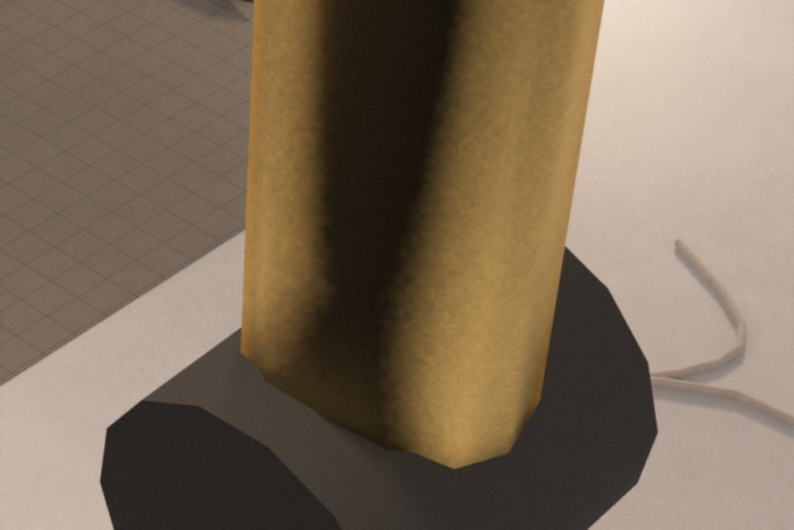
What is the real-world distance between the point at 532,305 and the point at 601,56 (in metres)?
0.455

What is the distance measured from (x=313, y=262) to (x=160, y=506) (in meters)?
0.091

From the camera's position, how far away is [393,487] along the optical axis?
0.514 meters

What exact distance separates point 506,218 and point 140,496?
0.421ft

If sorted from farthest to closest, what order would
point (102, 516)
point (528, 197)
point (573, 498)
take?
point (102, 516) > point (573, 498) > point (528, 197)

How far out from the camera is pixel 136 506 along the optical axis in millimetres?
557

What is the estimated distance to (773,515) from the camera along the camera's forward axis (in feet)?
2.432

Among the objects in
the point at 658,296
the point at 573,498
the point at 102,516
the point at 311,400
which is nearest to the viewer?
the point at 311,400

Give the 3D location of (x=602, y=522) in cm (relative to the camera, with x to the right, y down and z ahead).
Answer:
(6.5, 8.1, 73.9)

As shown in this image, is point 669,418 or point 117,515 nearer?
point 117,515

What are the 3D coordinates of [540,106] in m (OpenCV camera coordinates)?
(0.028, -0.031, 0.464)

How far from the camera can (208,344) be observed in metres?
0.809

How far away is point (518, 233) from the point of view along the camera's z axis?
1.592 feet

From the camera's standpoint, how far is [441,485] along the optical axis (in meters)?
0.522

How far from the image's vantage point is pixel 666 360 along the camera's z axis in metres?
0.800

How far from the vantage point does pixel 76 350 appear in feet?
2.648

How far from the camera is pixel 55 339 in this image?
0.811 meters

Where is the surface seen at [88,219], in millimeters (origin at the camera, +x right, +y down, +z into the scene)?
(-114, -17, 865)

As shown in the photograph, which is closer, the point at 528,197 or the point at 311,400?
the point at 528,197

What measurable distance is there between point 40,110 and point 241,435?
0.433m

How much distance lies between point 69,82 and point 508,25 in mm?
516

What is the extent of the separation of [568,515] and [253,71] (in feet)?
0.464
